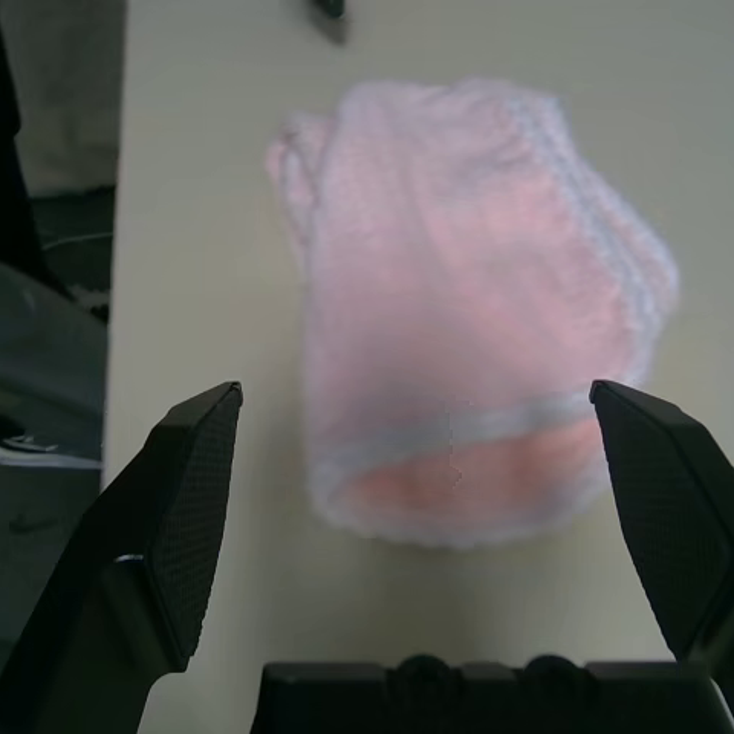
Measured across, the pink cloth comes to 15 centimetres.
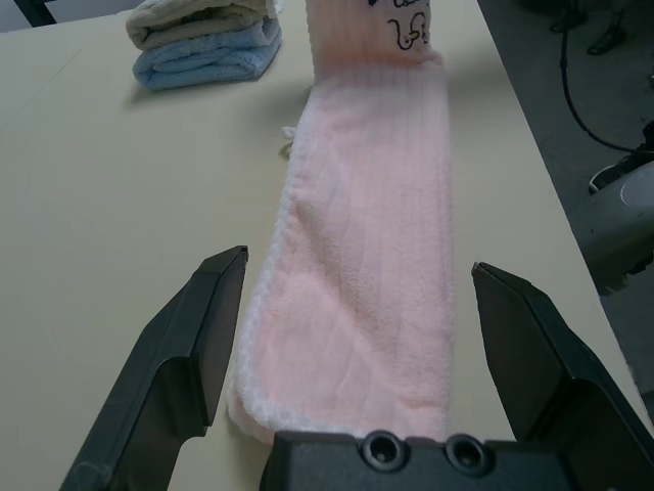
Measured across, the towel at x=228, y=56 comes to 5 centimetres.
